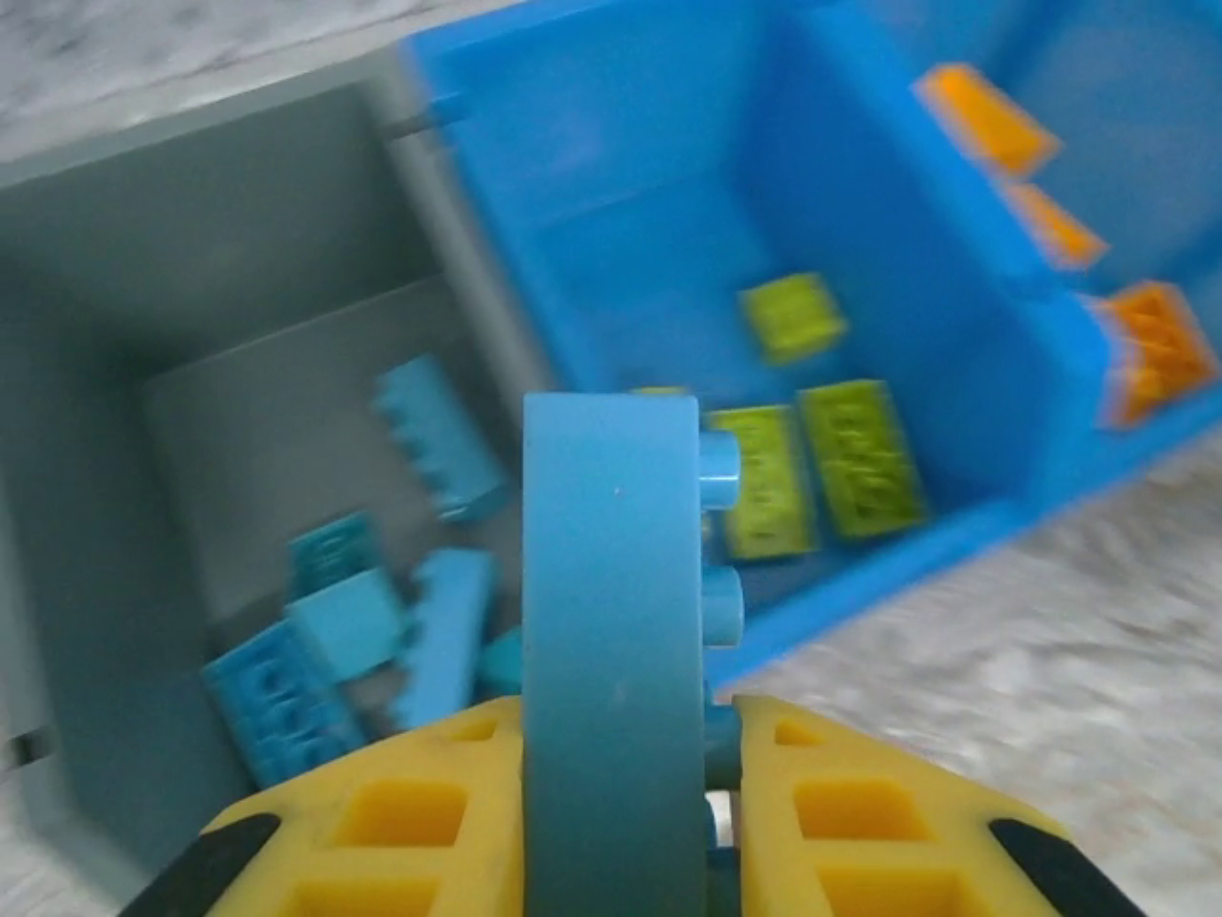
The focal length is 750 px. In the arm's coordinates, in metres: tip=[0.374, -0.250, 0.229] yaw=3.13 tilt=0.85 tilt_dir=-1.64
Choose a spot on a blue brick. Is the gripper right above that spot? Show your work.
Blue brick: pixel (608, 574)
Where the gripper would land: (630, 741)
Offset right in the image: about -0.004 m
Offset up in the image: about 0.015 m
Image right, in the arm's axes = (cos(yaw), sin(yaw)) = (cos(3.13), sin(3.13)) = (-1.000, 0.012)
Image up, in the arm's axes = (-sin(yaw), cos(yaw)) = (-0.012, -1.000)
Move = offset right * image right + offset up * image up = -0.004 * (-1.000, 0.012) + 0.015 * (-0.012, -1.000) = (0.004, -0.015) m
Goal = tip + move = (0.374, -0.250) + (0.004, -0.015) = (0.378, -0.265) m
Length of the move = sqrt(0.004^2 + (-0.015)^2) = 0.016 m
Lined up (within 0.02 m)? 0.016 < 0.02, so yes
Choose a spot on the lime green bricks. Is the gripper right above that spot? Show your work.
Lime green bricks: pixel (858, 449)
Where the gripper would land: (630, 741)
Offset right in the image: about 0.106 m
Offset up in the image: about 0.120 m
Image right, in the arm's axes = (cos(yaw), sin(yaw)) = (cos(3.13), sin(3.13)) = (-1.000, 0.012)
Image up, in the arm's axes = (-sin(yaw), cos(yaw)) = (-0.012, -1.000)
Move = offset right * image right + offset up * image up = 0.106 * (-1.000, 0.012) + 0.120 * (-0.012, -1.000) = (-0.107, -0.119) m
Goal = tip + move = (0.374, -0.250) + (-0.107, -0.119) = (0.267, -0.369) m
Length of the move = sqrt((-0.107)^2 + (-0.119)^2) = 0.160 m
Lined up (within 0.02 m)? 0.160 >= 0.02, so no
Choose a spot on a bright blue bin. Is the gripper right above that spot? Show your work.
Bright blue bin: pixel (611, 172)
Where the gripper would land: (630, 741)
Offset right in the image: about 0.003 m
Offset up in the image: about 0.251 m
Image right, in the arm's axes = (cos(yaw), sin(yaw)) = (cos(3.13), sin(3.13)) = (-1.000, 0.012)
Image up, in the arm's axes = (-sin(yaw), cos(yaw)) = (-0.012, -1.000)
Move = offset right * image right + offset up * image up = 0.003 * (-1.000, 0.012) + 0.251 * (-0.012, -1.000) = (-0.006, -0.251) m
Goal = tip + move = (0.374, -0.250) + (-0.006, -0.251) = (0.368, -0.501) m
Length of the move = sqrt((-0.006)^2 + (-0.251)^2) = 0.251 m
Lined up (within 0.02 m)? 0.251 >= 0.02, so no
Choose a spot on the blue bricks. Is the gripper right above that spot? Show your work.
Blue bricks: pixel (287, 688)
Where the gripper would land: (630, 741)
Offset right in the image: about -0.109 m
Offset up in the image: about 0.024 m
Image right, in the arm's axes = (cos(yaw), sin(yaw)) = (cos(3.13), sin(3.13)) = (-1.000, 0.012)
Image up, in the arm's axes = (-sin(yaw), cos(yaw)) = (-0.012, -1.000)
Move = offset right * image right + offset up * image up = -0.109 * (-1.000, 0.012) + 0.024 * (-0.012, -1.000) = (0.109, -0.025) m
Goal = tip + move = (0.374, -0.250) + (0.109, -0.025) = (0.483, -0.275) m
Length of the move = sqrt(0.109^2 + (-0.025)^2) = 0.112 m
Lined up (within 0.02 m)? 0.112 >= 0.02, so no
